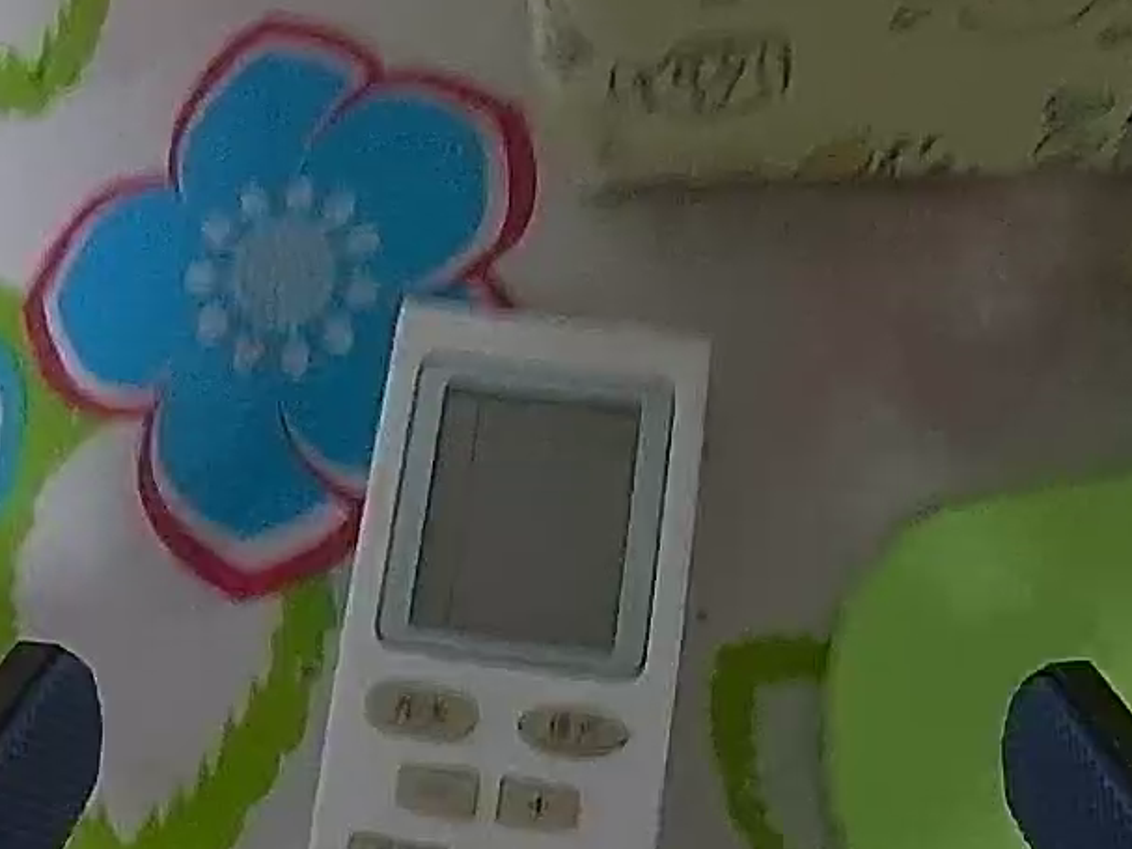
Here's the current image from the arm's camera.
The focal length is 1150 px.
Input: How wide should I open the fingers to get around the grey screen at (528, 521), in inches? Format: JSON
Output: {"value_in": 1.0}
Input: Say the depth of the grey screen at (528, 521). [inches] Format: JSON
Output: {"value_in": 5.9}
